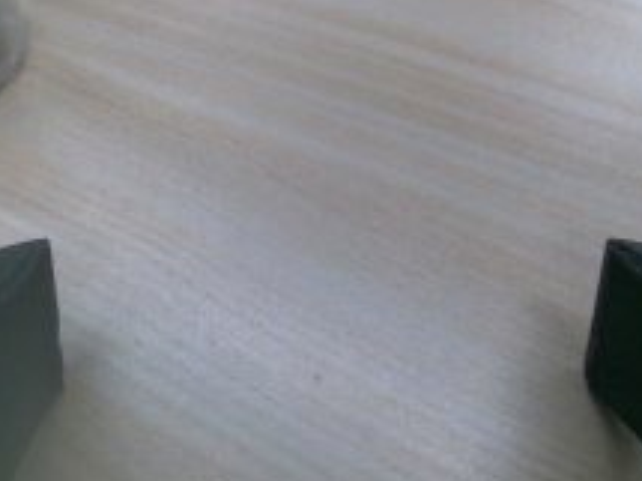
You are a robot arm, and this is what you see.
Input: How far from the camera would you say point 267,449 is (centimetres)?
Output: 10.1 centimetres.
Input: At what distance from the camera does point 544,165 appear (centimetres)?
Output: 13.0 centimetres.
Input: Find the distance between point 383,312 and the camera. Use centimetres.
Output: 11.3 centimetres.
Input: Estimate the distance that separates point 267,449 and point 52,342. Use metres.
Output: 0.037 metres.
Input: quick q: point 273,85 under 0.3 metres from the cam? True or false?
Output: True.
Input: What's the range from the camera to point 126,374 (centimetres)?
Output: 10.5 centimetres.
